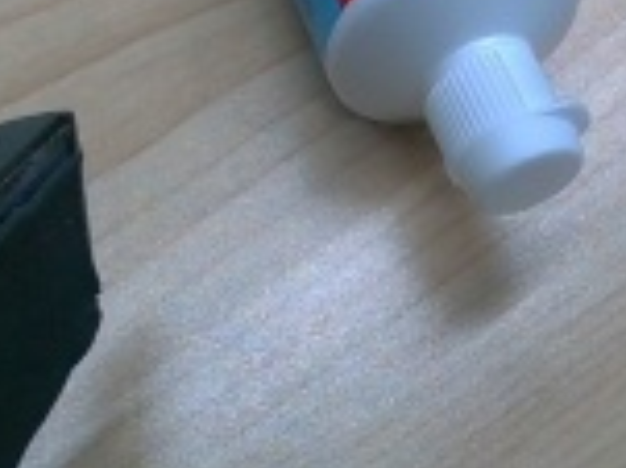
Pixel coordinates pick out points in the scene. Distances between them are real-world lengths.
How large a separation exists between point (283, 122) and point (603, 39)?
0.06 meters

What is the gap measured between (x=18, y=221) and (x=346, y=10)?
5.3cm

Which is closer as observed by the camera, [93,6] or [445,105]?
[445,105]

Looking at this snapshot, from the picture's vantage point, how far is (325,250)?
0.13 metres

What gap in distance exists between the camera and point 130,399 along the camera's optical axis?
0.12m

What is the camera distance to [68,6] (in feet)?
0.49

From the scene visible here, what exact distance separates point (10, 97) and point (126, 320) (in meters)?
0.04

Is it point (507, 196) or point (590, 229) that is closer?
point (507, 196)

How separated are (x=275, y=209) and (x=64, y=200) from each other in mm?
46

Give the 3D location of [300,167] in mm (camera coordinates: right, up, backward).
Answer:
(-2, 10, -138)

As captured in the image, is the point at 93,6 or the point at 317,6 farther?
the point at 93,6

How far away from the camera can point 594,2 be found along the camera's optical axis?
153 mm

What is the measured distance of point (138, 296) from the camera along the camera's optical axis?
0.425 ft

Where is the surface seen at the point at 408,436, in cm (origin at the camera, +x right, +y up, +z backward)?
(1.3, -2.7, -12.2)

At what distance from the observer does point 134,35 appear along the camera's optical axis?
0.15 metres

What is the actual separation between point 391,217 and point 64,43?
0.06m

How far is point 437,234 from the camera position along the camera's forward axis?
0.13 metres

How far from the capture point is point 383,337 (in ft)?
0.42

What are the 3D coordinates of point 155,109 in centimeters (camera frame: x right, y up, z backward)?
(-2.4, 1.9, -14.2)

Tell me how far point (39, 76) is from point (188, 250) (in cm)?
3.8

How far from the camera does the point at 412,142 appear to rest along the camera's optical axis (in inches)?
5.54
